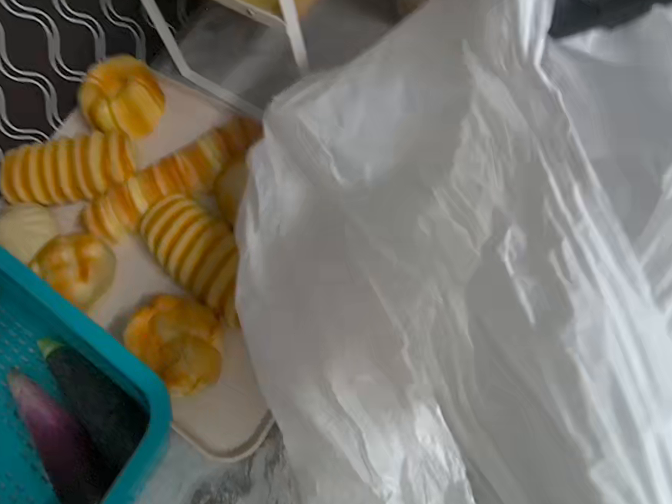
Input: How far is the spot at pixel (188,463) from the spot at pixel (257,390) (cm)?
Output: 7.7 cm
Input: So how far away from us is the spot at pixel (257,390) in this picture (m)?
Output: 0.420 m
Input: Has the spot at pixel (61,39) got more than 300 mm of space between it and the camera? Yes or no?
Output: yes
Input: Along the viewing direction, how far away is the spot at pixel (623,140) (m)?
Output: 0.193 m
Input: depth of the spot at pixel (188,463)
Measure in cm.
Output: 40.6 cm
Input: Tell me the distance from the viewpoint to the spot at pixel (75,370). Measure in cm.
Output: 41.1 cm
